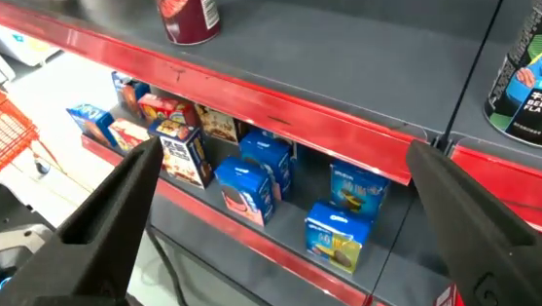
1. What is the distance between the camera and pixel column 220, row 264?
1042 millimeters.
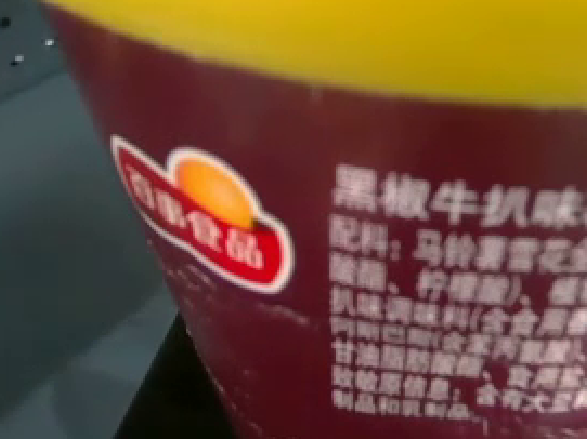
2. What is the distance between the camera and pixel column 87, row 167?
363 millimeters.
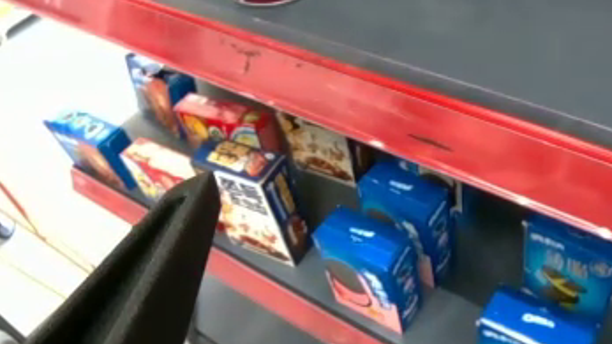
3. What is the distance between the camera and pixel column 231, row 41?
379 millimeters.
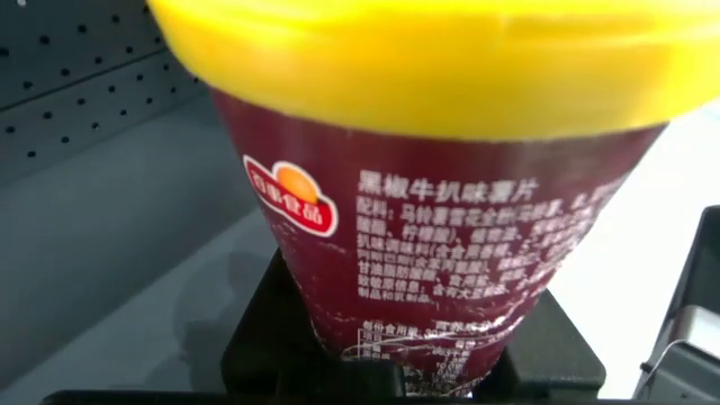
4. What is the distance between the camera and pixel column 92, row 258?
253 millimeters.
